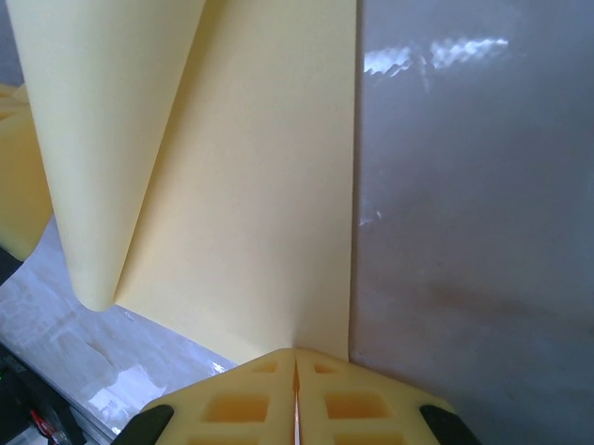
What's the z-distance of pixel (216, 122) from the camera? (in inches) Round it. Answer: 3 in
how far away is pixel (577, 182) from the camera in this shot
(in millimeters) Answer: 44 mm
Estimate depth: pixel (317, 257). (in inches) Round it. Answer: 3 in
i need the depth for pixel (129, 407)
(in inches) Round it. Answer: 8 in
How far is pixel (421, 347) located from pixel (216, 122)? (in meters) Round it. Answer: 0.06 m
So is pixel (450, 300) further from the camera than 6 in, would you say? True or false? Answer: false
